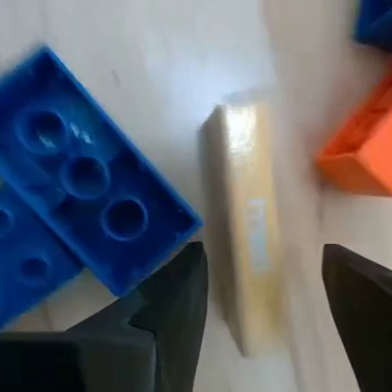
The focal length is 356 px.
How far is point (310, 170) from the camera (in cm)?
13.5
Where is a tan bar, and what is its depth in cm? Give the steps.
Location: (247, 228)
Endpoints: (232, 103), (252, 355)
Size in pixels = √((252 - 232)² + (355 - 103)²) = 253 px
Actual size ≈ 7.7 cm
Distance from the camera = focal length × actual size / size in pixels = 356 × 7.7 / 253 = 10.8 cm
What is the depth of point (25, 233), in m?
0.097
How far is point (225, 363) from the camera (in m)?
0.131
